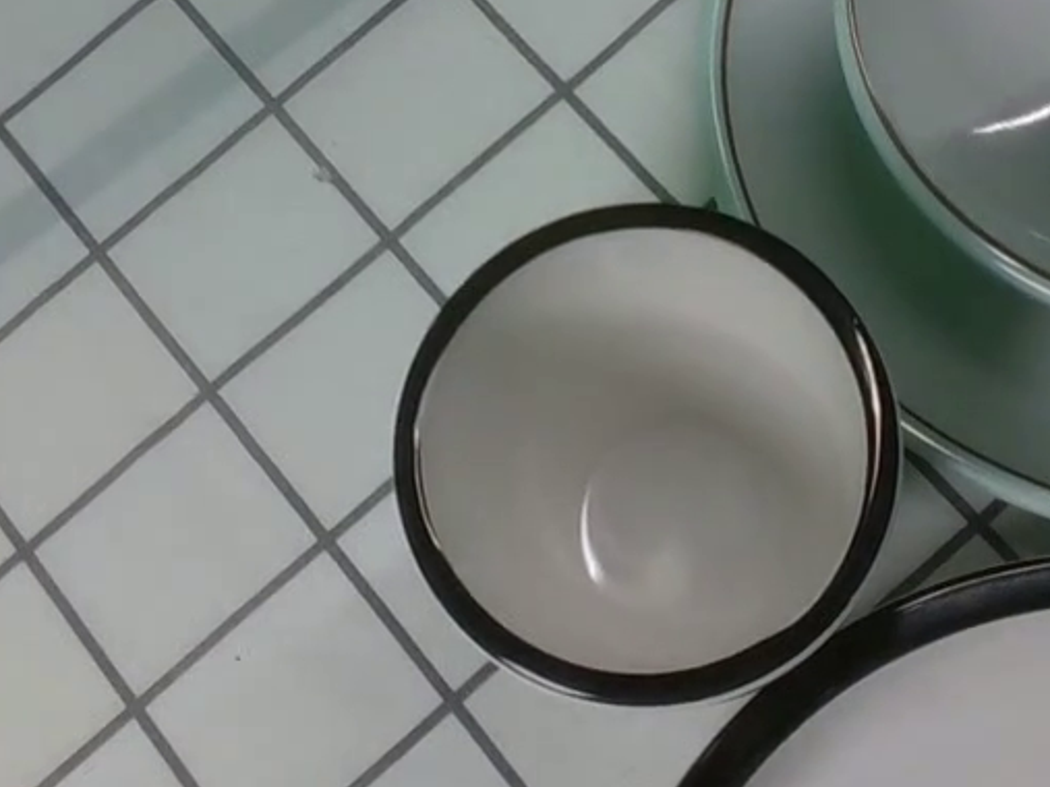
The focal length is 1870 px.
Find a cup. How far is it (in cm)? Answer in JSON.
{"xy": [643, 404], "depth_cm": 33.5}
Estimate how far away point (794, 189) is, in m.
0.35
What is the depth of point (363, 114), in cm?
38.8
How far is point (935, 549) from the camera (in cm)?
34.1
